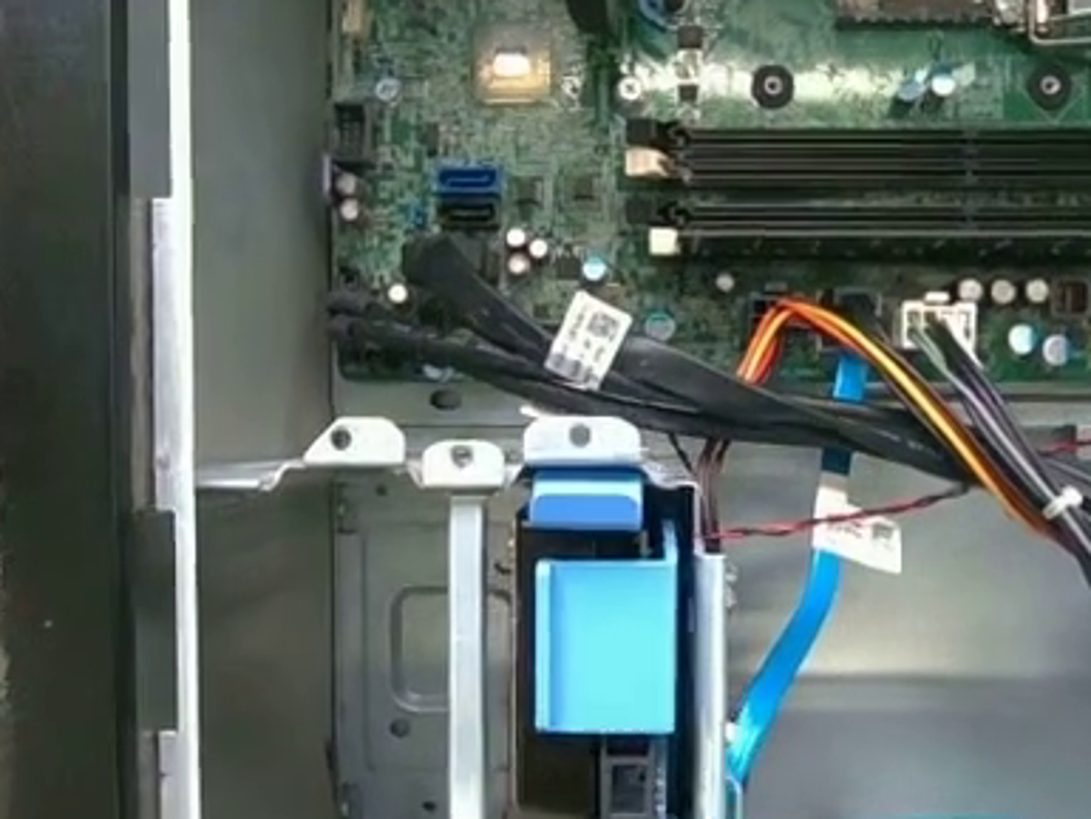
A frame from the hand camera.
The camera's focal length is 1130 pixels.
width of the small blue latch near 607,613: 21 mm.
the small blue latch near 607,613 depth: 170 mm.
